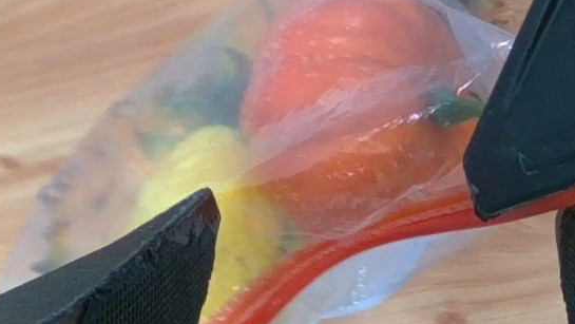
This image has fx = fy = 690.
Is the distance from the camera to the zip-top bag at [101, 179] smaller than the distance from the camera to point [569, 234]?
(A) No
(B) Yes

A

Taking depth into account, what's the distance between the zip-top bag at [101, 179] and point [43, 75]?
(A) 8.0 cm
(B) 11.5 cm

A

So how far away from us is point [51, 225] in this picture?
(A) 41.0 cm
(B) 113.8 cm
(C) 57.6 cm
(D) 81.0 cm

A

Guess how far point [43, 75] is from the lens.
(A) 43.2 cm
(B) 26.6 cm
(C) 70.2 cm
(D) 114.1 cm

A

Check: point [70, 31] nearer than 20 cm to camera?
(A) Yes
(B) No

B

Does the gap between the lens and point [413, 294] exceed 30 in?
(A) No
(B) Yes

A

